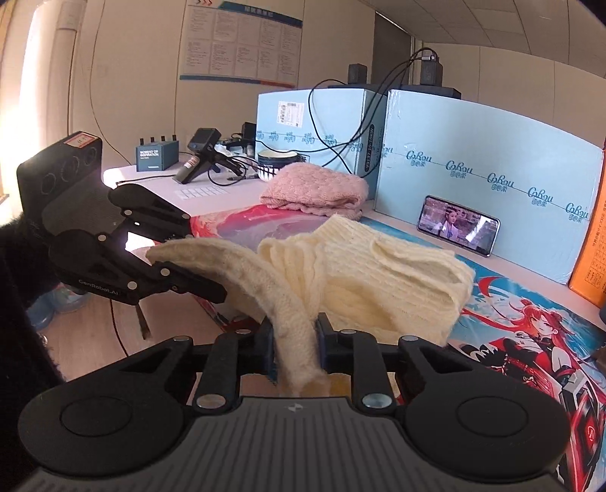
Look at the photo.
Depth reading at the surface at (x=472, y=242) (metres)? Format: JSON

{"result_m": 0.455}

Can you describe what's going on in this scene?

A black gripper on the left is holding part of a cream, fuzzy piece of fabric on a table covered with colorful illustrated mats, while another black gripper sits at the bottom edge of the view. Behind the fabric are a pink folded textile, a lit phone and large pale blue boxes. Cables and small electronic devices sit further back, and a printed chart hangs on the wall.

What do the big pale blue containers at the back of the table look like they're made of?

Cardboard

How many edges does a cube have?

Twelve

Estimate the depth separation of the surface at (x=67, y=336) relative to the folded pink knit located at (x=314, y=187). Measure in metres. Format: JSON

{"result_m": 0.519}

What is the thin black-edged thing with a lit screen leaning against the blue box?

A smartphone

